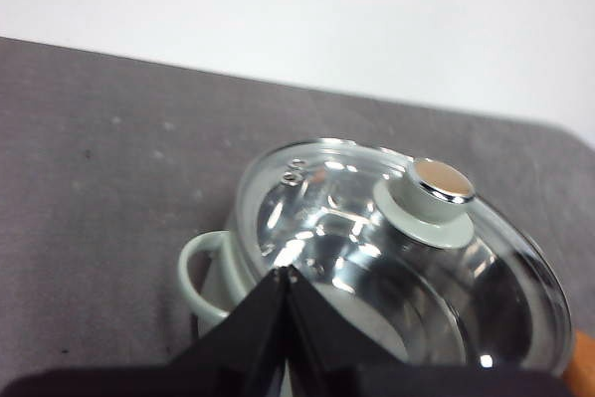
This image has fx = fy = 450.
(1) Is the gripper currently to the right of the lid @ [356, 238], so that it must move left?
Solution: No.
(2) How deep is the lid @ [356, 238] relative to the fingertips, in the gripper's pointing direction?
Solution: Only counting the approach direction, the lid @ [356, 238] is forward of the fingertip plane by 23.2 centimetres.
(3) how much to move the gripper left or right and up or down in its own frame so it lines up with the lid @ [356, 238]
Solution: In the tool frame, pointing the fingers straight at the lid @ [356, 238] calls for a shift of 6.2 centimetres right and 10.3 centimetres down.
